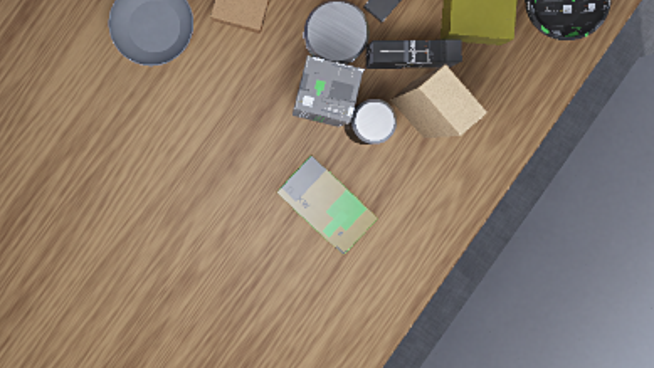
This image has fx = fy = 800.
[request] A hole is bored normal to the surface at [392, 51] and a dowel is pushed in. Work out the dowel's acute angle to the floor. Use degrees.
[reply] 90°.
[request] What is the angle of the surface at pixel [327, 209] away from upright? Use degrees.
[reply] 90°.
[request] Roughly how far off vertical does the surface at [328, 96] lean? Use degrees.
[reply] 90°.
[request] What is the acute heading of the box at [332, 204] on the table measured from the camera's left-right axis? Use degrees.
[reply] 43°.
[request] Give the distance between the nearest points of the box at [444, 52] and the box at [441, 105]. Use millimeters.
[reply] 18 millimetres.
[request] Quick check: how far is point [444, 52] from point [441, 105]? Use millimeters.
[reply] 165 millimetres.
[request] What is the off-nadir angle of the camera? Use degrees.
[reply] 4°.
